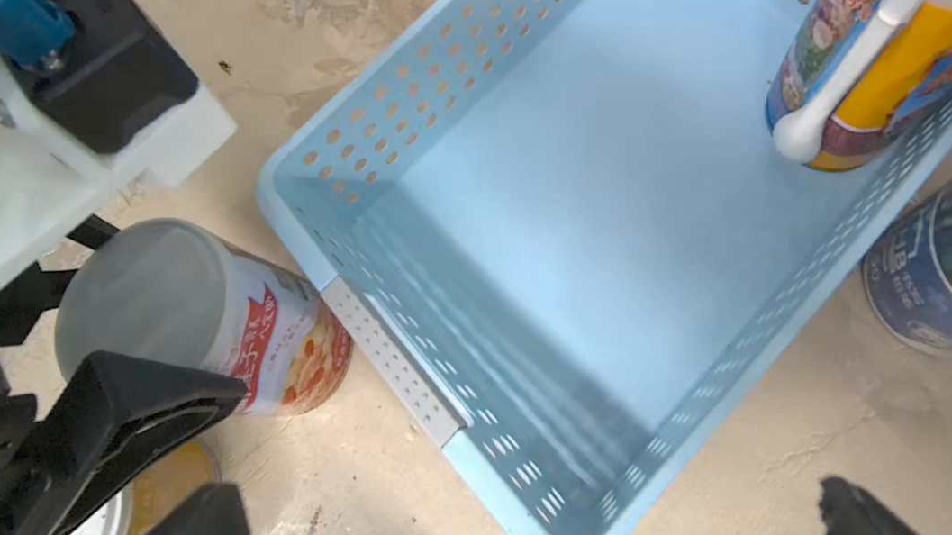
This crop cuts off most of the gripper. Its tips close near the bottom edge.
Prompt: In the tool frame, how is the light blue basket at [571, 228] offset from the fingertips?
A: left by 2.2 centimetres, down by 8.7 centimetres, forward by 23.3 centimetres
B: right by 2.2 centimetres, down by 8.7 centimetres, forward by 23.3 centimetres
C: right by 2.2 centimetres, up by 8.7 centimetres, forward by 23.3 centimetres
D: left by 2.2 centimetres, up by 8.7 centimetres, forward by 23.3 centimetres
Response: B

